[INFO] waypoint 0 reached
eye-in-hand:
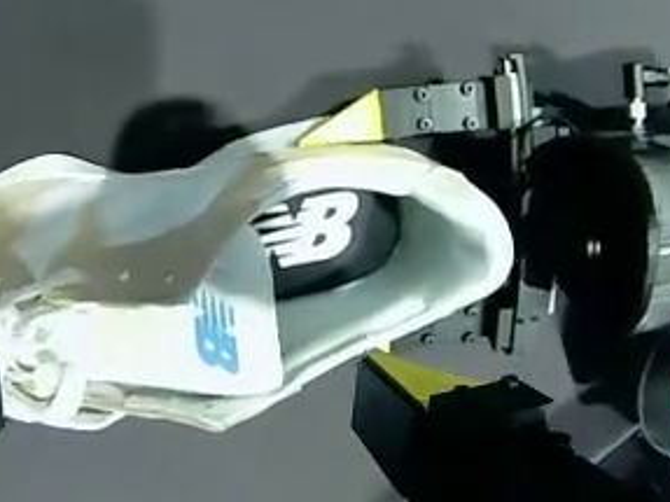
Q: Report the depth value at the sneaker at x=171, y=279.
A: 13.9 cm or so.
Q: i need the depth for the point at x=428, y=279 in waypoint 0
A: 19.4 cm, roughly.
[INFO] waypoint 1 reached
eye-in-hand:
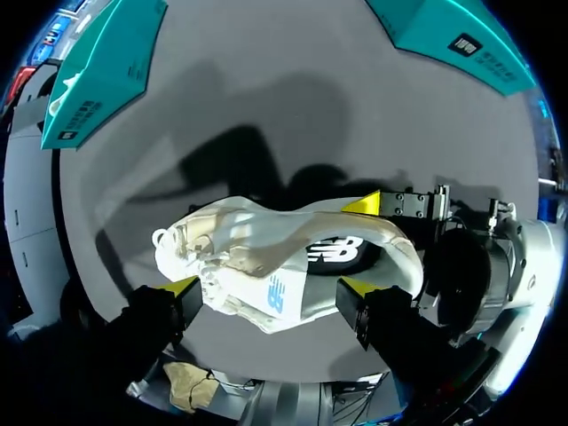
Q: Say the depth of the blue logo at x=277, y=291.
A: 11.6 cm, roughly.
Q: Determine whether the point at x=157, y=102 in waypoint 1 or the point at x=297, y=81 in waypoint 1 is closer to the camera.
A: Looks like the point at x=297, y=81 in waypoint 1.
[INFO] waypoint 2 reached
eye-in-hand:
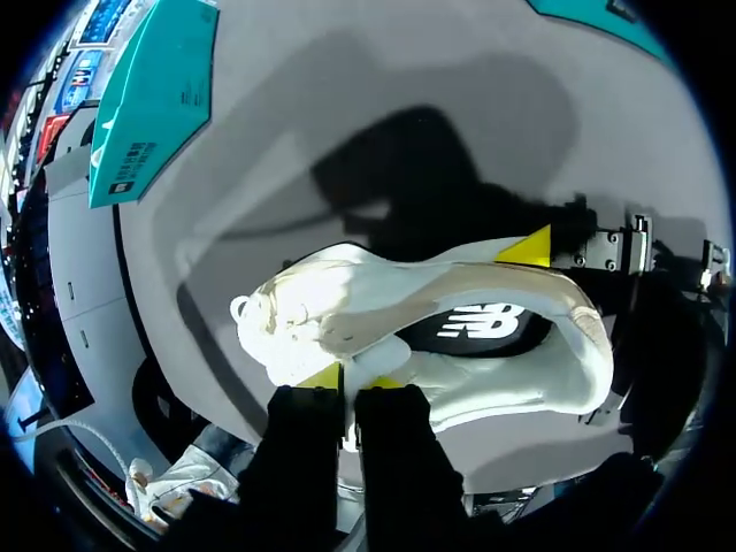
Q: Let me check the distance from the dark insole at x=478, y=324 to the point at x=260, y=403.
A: Straight line: 35.9 cm.
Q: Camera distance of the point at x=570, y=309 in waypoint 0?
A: 35.8 cm, roughly.
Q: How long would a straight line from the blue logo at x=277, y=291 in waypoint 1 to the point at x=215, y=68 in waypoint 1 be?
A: 28.0 cm or so.
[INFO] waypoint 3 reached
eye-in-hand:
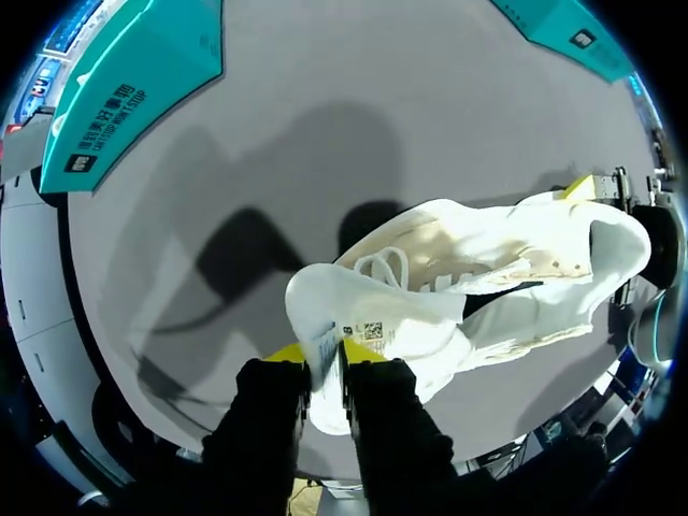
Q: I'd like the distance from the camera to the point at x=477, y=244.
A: Maybe 16.4 cm.
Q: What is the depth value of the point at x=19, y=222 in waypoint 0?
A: The point at x=19, y=222 in waypoint 0 sits about 16.1 cm away.
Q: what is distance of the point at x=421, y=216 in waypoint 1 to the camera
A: 12.5 cm or so.
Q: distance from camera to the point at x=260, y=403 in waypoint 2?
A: It's roughly 33.8 cm from the lens.
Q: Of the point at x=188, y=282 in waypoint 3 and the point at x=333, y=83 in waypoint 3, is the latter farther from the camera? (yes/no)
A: no
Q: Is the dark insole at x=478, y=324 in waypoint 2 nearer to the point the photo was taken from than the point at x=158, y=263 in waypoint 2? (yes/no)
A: yes
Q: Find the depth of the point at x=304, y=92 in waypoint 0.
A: That's 24.4 cm.
